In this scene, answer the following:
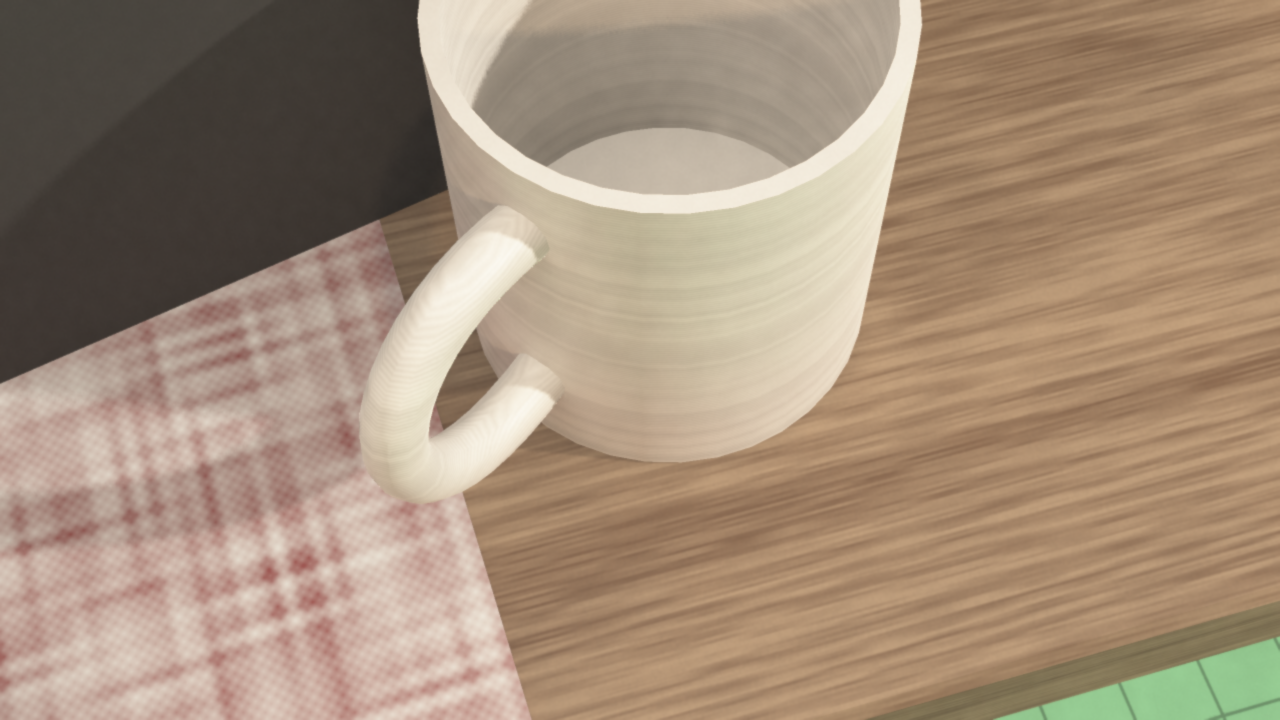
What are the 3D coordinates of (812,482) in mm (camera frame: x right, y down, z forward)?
(30, 21, 288)

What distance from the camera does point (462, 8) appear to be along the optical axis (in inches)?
10.02

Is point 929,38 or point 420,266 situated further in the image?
point 929,38

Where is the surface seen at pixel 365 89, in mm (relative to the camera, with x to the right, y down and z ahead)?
(-47, -46, 283)

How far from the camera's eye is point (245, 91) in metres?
0.269

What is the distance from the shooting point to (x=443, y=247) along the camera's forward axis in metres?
0.312

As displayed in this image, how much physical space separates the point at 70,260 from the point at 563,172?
91 mm

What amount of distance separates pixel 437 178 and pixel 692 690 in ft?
0.358

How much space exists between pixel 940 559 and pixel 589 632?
61 millimetres

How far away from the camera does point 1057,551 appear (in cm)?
28.1

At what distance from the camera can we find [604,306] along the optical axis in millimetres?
245

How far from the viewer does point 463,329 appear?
0.747ft

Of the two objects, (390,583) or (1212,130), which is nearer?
(390,583)

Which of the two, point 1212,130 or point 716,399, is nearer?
point 716,399

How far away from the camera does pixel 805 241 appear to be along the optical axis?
237 millimetres

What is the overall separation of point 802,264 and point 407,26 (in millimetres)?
82

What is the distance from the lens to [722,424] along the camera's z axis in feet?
0.915
